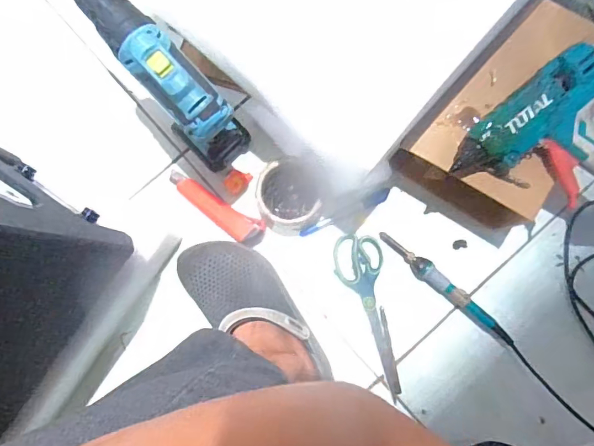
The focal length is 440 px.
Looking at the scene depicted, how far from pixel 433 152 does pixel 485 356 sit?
27.2cm

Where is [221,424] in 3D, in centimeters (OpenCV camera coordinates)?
(-2.6, 6.9, 15.2)

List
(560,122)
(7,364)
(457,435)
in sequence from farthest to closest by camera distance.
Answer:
(457,435), (560,122), (7,364)

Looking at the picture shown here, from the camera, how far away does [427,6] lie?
1.836ft

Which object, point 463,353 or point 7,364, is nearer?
point 7,364

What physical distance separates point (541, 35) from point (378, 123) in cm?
20.4

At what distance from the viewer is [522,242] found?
576 mm

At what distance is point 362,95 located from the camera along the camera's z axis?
582mm

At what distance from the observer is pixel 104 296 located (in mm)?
489

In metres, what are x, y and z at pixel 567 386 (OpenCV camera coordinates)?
(0.323, 0.195, 0.527)

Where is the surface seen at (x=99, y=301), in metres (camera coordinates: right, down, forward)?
(-0.216, 0.085, 0.483)

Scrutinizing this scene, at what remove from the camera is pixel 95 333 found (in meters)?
0.517

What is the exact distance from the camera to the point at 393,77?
0.571m

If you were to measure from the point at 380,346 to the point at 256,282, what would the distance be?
0.177 m

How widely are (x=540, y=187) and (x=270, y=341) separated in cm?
34.6

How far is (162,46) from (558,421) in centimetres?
61.7

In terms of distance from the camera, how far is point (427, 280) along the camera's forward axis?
558 mm

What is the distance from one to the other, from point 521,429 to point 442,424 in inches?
3.74

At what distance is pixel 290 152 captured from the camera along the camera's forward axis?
23.10 inches

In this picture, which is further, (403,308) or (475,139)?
(403,308)

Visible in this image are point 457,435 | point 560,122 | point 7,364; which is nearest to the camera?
point 7,364

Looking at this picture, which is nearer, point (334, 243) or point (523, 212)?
point (523, 212)

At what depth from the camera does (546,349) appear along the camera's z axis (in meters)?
0.548
